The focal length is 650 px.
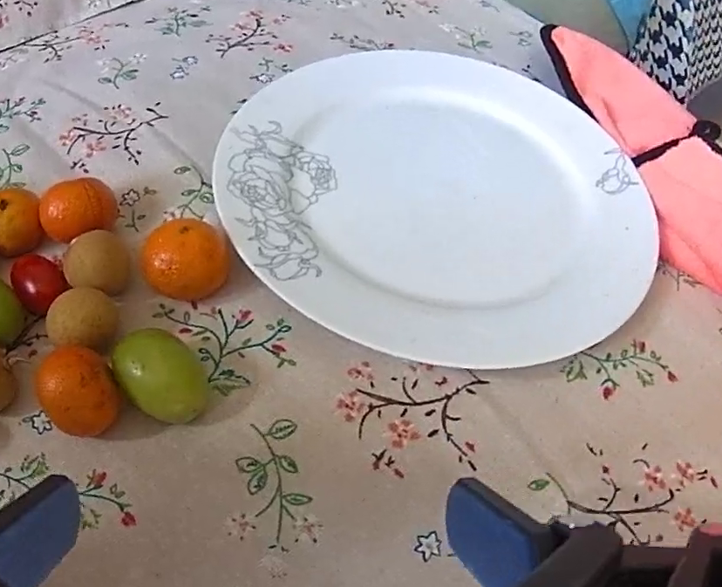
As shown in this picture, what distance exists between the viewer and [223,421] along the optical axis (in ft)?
0.736

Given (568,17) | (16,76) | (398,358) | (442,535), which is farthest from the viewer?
(568,17)

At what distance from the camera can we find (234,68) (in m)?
0.353

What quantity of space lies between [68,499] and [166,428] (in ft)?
0.363

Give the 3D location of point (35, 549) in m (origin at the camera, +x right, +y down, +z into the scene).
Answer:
(-0.056, 0.045, 0.096)

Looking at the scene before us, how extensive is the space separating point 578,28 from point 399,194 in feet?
0.796

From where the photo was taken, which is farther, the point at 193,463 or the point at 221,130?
the point at 221,130

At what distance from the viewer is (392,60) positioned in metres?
0.349

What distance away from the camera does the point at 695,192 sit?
0.977 feet

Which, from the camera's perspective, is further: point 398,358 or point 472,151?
point 472,151

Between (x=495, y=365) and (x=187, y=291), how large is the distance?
0.119m

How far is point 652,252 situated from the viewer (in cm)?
27.4

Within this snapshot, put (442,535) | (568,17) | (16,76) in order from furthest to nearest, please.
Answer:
(568,17) → (16,76) → (442,535)

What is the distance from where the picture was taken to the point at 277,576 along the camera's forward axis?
0.195 metres

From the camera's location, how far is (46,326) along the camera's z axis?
24.1cm

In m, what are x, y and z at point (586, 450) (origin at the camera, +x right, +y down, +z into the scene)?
(0.088, 0.058, 0.233)

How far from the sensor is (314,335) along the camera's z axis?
0.248 m

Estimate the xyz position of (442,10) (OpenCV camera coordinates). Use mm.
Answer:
(63, -201, 430)

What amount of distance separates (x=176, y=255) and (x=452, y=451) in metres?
0.125

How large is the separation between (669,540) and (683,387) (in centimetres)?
6.9

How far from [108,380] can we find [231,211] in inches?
3.62

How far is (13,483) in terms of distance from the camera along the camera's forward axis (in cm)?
20.1

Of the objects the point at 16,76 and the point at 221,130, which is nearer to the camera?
the point at 221,130
